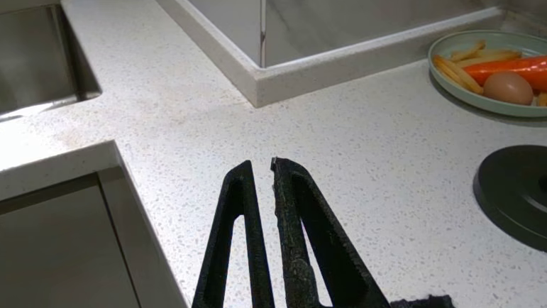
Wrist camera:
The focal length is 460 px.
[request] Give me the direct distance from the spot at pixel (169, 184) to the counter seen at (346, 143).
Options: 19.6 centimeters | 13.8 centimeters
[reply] 19.6 centimeters
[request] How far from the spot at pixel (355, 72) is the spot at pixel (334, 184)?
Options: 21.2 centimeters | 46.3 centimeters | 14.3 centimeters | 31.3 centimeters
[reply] 21.2 centimeters
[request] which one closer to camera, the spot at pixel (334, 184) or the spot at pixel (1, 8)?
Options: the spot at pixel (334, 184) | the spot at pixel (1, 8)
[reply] the spot at pixel (334, 184)
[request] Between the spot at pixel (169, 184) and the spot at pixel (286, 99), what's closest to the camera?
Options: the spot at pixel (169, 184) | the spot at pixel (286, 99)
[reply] the spot at pixel (169, 184)
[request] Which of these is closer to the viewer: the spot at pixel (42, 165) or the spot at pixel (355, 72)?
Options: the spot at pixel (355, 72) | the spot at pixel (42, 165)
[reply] the spot at pixel (42, 165)
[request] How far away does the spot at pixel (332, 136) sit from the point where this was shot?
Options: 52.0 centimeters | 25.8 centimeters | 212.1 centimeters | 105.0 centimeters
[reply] 52.0 centimeters
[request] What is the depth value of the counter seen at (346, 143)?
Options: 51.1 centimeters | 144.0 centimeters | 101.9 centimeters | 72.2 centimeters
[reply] 51.1 centimeters
